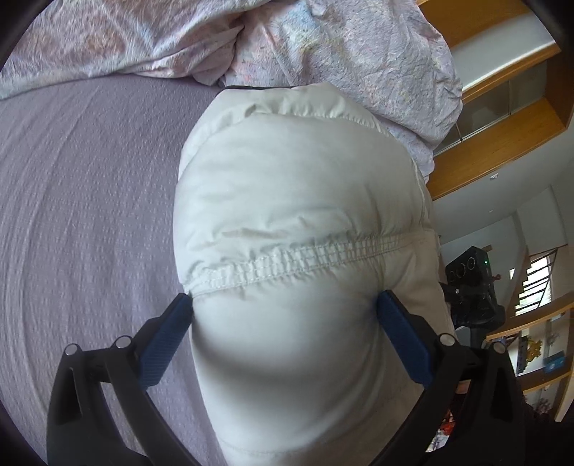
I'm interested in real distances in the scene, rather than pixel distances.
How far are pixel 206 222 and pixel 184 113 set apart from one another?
160 mm

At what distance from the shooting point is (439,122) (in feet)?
1.214

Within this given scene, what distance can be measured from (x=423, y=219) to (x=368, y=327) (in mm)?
82

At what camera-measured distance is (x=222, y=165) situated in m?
0.103

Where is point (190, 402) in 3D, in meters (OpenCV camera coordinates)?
(-0.066, 0.116, 0.108)

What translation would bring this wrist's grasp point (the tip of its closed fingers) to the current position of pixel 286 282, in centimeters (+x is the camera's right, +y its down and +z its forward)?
(0.1, -1.5, -4.0)

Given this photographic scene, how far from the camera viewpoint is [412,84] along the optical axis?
10.13 inches

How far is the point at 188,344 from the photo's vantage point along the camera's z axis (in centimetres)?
12.8

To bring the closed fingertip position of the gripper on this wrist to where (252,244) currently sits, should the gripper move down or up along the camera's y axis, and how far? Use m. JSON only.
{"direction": "up", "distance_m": 0.031}

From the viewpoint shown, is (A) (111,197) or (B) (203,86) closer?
(A) (111,197)

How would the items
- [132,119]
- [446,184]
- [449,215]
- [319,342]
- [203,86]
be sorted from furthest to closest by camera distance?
[449,215], [446,184], [203,86], [132,119], [319,342]

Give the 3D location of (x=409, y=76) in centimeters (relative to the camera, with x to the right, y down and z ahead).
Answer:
(20.0, -25.4, 24.4)

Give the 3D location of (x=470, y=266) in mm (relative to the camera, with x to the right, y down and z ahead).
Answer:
(253, 44, 222)

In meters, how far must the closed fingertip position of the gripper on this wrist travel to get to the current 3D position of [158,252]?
0.091

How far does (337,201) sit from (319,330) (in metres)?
0.057

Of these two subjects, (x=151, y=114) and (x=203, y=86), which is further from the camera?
(x=203, y=86)

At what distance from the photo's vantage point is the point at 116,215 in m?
0.122

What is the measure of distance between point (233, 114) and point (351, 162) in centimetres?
6.9

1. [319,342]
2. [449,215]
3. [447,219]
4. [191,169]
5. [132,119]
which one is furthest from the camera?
[447,219]

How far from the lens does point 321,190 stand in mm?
96

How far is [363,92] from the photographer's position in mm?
260

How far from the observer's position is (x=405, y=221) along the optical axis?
0.389 feet

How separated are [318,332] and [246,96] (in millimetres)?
132

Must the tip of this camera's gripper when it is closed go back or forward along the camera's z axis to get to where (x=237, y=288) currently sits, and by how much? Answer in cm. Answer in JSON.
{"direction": "back", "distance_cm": 3.8}

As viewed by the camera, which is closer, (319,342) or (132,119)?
(319,342)

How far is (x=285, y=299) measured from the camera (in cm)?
8.9
